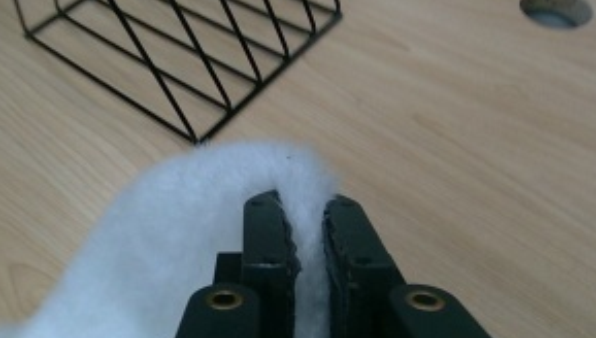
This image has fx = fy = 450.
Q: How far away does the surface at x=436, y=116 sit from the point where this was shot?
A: 293 millimeters, roughly.
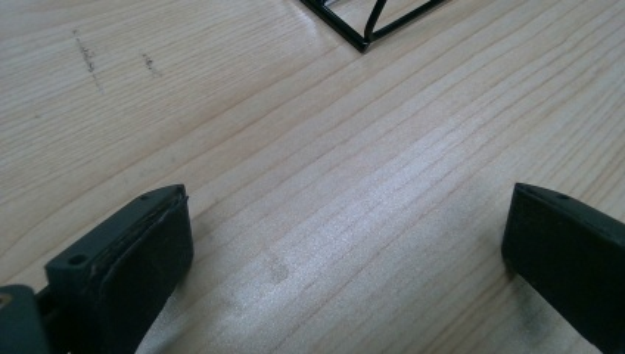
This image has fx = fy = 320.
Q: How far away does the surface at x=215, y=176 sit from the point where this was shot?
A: 111 millimeters, roughly.
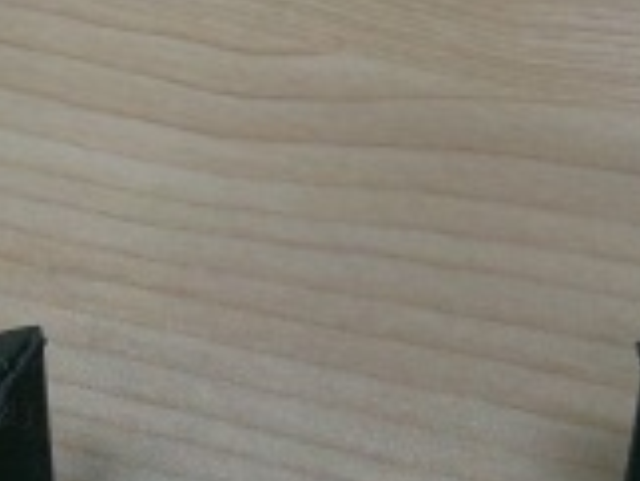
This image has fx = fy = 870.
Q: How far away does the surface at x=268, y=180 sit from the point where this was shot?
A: 132 millimeters, roughly.
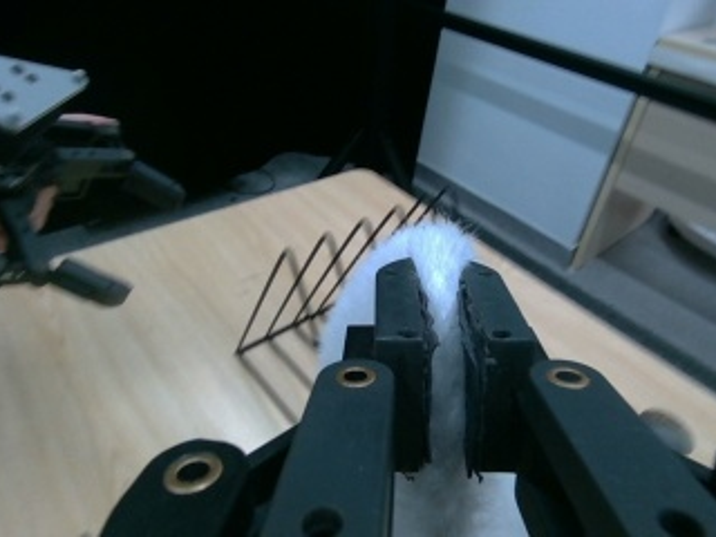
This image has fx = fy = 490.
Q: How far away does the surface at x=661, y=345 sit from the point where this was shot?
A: 1324 millimeters, roughly.
